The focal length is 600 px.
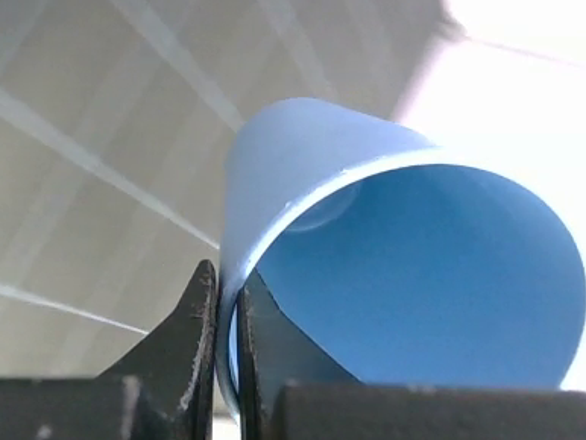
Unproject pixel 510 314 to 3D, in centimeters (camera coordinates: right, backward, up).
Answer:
(5.8, -16.7, -2.5)

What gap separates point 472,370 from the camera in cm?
16.7

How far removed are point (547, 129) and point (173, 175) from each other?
0.644 metres

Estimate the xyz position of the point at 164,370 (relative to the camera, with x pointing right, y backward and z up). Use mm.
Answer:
(-17, -80, -20)

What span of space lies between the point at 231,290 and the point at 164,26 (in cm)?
38.0

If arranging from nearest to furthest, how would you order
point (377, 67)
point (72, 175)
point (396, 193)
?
point (396, 193) < point (72, 175) < point (377, 67)

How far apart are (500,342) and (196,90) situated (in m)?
0.400

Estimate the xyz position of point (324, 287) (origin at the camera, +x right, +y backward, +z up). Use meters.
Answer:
(0.011, -0.217, -0.024)

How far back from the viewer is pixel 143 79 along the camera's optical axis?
0.451m

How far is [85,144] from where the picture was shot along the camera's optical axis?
16.73 inches

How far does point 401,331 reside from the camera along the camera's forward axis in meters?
0.191

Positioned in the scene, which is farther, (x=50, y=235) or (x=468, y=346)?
(x=50, y=235)

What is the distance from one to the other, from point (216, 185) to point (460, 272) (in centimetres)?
42.9

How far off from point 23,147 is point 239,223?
290mm

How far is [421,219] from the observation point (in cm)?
21.3

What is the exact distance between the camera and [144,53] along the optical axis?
1.447ft

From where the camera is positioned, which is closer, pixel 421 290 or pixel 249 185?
pixel 249 185

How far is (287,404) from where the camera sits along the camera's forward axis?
0.037 m

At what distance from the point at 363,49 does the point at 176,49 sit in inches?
14.29

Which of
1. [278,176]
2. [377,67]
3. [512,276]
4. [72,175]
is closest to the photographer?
[278,176]

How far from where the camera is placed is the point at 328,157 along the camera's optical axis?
0.137 meters

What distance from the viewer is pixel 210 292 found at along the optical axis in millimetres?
119

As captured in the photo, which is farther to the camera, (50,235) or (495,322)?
(50,235)
